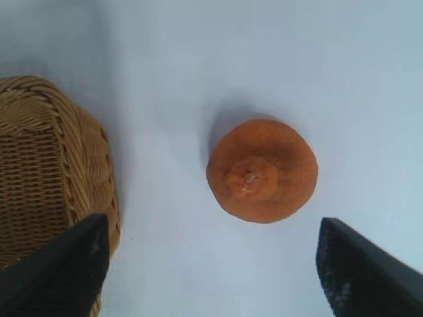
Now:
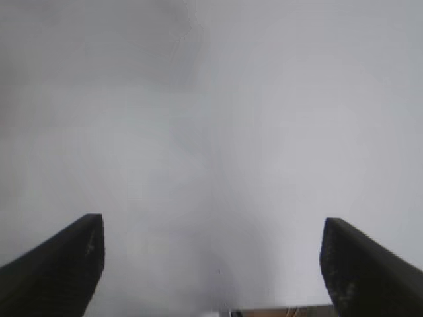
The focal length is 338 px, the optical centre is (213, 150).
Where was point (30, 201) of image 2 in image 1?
[147, 306]
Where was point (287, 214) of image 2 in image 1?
out of view
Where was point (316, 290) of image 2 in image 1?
out of view
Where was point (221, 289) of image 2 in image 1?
out of view
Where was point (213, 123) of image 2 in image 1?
hidden
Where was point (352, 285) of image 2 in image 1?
on the gripper
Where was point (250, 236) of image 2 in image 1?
out of view
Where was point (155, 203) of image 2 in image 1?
out of view
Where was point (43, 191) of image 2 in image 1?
[160, 299]
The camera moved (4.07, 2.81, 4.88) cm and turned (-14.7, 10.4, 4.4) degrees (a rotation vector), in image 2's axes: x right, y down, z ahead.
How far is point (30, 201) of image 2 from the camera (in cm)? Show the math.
In image 1: (147, 306)
Lens distortion: small
Without the rotation = (147, 306) rotated by (14.7, -10.4, -4.4) degrees = (97, 221)
Parallax in x = 97 - 30 = 67 px
Pixels from centre = 97 - 213 = -116 px
Depth = (focal length * move right - pixels from centre * move ahead) / parallax = (338 * 4.07 - (-116) * 4.88) / 67 = (1375.66 - (-566.08)) / 67 = 1941.74 / 67 = 29.0 cm
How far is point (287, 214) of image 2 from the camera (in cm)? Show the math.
In image 1: out of view, so can't triangulate
Depth by eye ≈ 30.4 cm
